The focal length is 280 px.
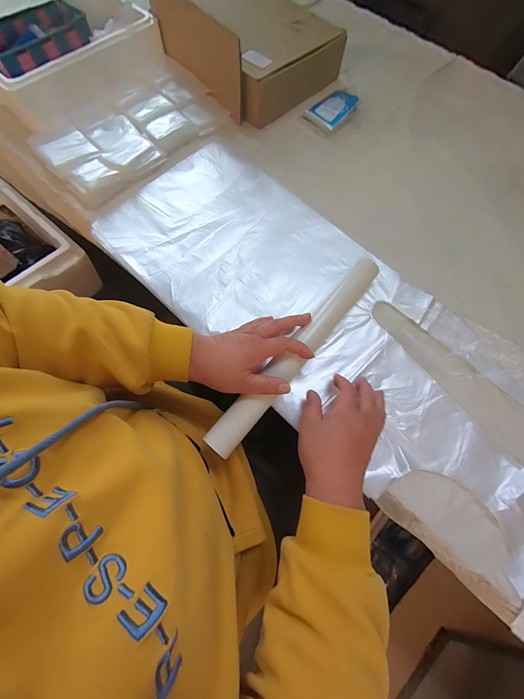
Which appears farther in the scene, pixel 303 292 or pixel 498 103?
pixel 498 103

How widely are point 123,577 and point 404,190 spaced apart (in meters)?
0.66

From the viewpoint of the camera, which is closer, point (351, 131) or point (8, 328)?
point (8, 328)

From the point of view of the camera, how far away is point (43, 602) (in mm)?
143

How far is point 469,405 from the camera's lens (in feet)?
1.31

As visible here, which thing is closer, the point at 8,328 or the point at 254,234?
the point at 8,328

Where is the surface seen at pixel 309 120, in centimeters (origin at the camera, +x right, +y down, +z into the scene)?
(9.4, -45.6, 56.7)

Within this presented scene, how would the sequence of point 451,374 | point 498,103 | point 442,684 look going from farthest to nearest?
point 498,103 → point 442,684 → point 451,374

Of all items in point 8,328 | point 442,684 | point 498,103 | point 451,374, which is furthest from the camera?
point 498,103

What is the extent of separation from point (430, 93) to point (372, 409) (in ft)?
2.35

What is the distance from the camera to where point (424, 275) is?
47.9 centimetres

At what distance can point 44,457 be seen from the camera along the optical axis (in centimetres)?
19.3

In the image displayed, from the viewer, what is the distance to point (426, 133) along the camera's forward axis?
57.2 centimetres

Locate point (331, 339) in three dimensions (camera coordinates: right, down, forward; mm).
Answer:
(104, -15, 430)

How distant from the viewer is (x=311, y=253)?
0.48 meters

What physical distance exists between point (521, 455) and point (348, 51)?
90.2 centimetres

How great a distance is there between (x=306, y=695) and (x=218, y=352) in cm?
29.4

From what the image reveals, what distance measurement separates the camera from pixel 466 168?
0.56m

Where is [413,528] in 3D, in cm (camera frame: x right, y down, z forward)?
(19.3, 22.9, 36.3)

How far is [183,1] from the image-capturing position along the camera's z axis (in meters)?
0.49

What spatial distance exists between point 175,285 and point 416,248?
41.5 centimetres

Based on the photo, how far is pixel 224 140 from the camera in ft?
1.84

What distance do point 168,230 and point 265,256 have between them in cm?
17.4
